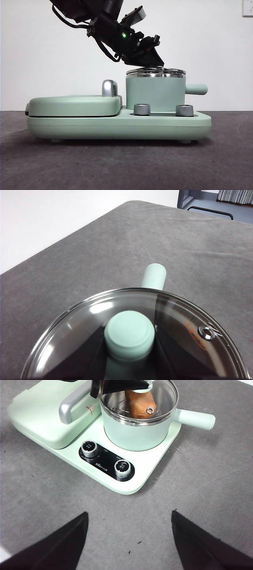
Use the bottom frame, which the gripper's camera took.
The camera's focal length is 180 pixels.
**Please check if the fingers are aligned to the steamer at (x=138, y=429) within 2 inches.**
yes

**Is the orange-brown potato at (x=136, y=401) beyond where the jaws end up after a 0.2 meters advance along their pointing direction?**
yes

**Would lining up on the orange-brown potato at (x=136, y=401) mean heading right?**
yes

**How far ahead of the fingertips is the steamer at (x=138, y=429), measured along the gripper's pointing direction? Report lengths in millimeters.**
237 millimeters along the approach axis.

